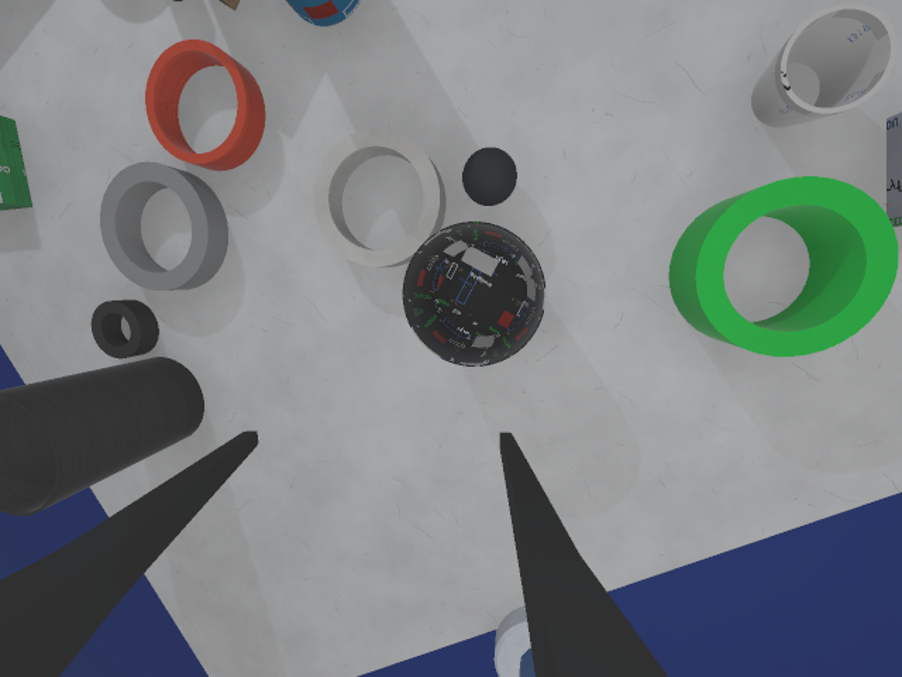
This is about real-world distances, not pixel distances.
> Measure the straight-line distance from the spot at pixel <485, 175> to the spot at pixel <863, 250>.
9 inches
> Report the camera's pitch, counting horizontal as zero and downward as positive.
76 deg
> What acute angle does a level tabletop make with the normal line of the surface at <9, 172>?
0 deg
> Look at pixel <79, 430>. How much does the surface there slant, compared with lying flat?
89 deg
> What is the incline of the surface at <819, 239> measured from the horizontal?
90 deg
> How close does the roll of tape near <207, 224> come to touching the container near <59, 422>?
3 inches
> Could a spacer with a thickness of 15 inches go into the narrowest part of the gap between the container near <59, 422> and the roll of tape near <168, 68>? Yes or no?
No
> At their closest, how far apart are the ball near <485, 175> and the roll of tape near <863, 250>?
5 inches
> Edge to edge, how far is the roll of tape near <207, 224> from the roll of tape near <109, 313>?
1 inch
